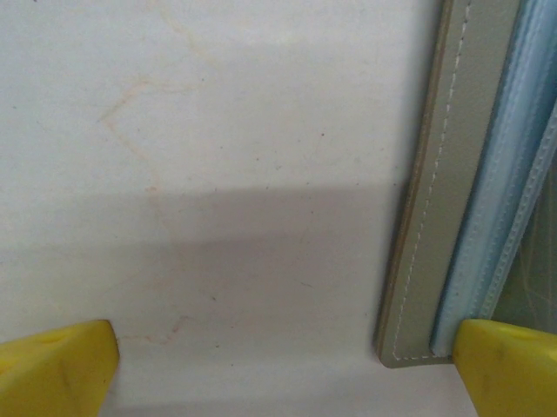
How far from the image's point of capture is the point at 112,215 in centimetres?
7.9

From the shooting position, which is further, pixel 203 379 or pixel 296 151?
pixel 203 379

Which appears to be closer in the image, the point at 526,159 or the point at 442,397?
the point at 526,159

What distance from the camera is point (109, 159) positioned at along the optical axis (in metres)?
0.07

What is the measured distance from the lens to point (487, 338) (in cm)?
8.0

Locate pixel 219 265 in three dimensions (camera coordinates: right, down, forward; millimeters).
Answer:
(-15, 14, 84)

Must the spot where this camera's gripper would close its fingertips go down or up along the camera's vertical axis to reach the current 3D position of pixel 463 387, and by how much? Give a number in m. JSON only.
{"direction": "down", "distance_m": 0.019}

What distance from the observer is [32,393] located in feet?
0.21

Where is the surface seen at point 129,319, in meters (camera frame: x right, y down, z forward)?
(-0.039, 0.029, 0.088)

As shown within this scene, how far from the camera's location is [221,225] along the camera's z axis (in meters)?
0.08

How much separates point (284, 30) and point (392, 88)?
2.5 cm

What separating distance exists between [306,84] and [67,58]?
4.8cm

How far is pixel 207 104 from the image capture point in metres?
0.07

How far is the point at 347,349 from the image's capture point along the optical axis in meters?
0.09

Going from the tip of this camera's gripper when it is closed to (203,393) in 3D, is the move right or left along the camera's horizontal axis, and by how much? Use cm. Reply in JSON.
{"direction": "left", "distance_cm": 2.3}

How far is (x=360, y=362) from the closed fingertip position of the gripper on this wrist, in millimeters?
23

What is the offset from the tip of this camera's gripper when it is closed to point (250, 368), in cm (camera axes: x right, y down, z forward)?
(-1.0, 1.0, 0.2)

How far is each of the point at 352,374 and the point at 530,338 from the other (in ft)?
0.15

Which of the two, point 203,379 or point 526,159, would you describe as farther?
point 203,379

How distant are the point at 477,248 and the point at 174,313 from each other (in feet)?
0.25

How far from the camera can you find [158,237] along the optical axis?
0.266 ft

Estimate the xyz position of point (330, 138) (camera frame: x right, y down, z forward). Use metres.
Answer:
(0.011, -0.015, 0.075)

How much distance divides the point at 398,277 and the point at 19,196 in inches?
3.57

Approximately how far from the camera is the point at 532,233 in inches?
3.14

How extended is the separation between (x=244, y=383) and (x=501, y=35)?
10.5cm
